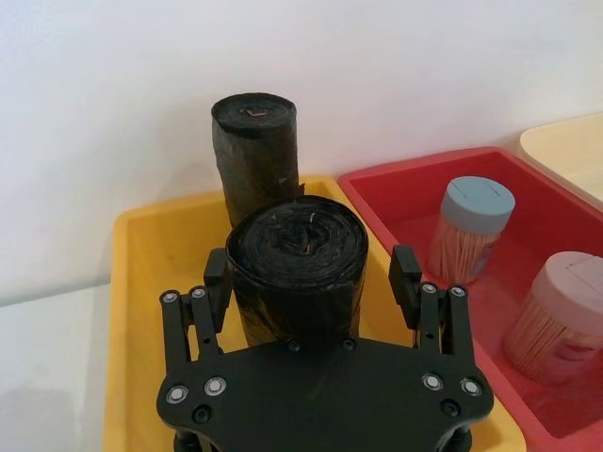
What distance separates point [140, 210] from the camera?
11.3 in.

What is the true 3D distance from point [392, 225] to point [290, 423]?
12.2 in.

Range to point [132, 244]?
10.7 in.

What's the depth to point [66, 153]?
9.6 in.

